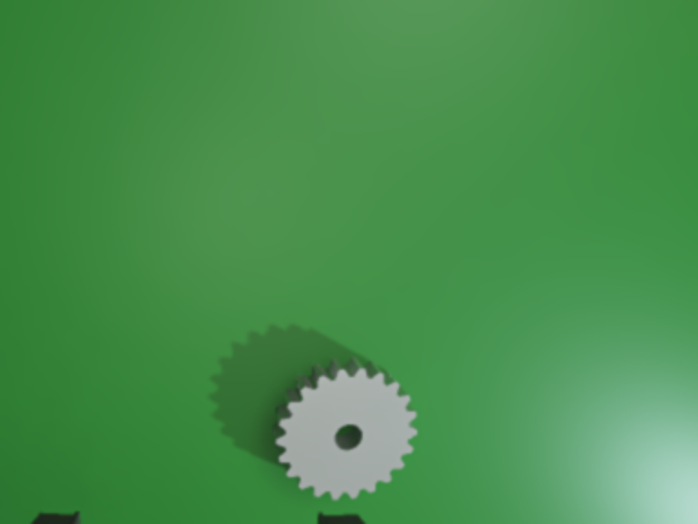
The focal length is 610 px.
Operator: What is the direct line distance between pixel <48, 403> and the gear at <354, 448>? Give it in mm.
Robot: 116 millimeters.
Operator: How far is the gear at <354, 448> from me, looking through this camera? Give it in mm.
Robot: 220 millimeters.
Operator: which one closer to camera, pixel <138, 19> or pixel <606, 214>?
Robot: Pixel <138, 19>.
Operator: Estimate the true distance between pixel <358, 126> and pixel <138, 19>. Give it in mm.
Robot: 84 millimeters.
Operator: Give the depth of pixel <258, 147> relative to the camera. Give it in mm.
Robot: 208 millimeters.
Operator: What's the camera's distance to pixel <358, 126>? Give it in mm.
Robot: 215 millimeters.
Operator: Work out how far pixel <459, 276> is from the camera's viewpoint. Give it in mm.
Robot: 233 millimeters.
